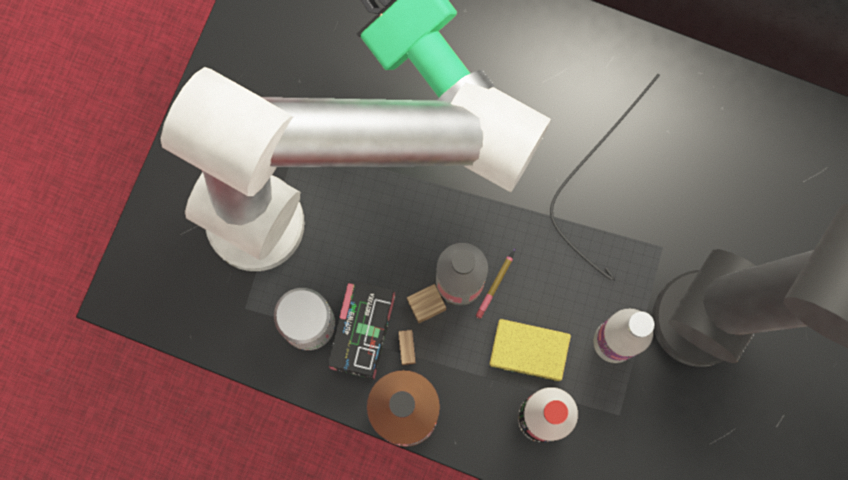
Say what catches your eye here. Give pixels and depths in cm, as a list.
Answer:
- block (426,303): 183.3 cm

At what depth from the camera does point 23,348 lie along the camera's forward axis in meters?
2.682

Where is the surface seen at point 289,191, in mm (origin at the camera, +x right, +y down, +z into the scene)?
(-174, -63, 1721)

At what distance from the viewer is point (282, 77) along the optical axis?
6.301 ft

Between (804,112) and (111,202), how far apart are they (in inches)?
57.12

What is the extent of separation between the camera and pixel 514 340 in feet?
6.007

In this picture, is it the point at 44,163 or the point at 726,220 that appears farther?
the point at 44,163

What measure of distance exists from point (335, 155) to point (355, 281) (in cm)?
31.3

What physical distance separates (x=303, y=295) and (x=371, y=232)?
0.570ft

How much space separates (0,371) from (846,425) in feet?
5.461

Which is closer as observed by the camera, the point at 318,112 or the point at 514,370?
the point at 318,112

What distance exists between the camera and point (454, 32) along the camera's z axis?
193.2cm

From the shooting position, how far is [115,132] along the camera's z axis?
9.044 feet

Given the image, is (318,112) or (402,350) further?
(402,350)

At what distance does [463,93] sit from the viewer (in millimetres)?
1603

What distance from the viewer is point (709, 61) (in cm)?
192.5

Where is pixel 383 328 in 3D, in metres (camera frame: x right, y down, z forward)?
(-0.054, 0.119, 1.784)

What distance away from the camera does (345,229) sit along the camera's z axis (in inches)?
74.12
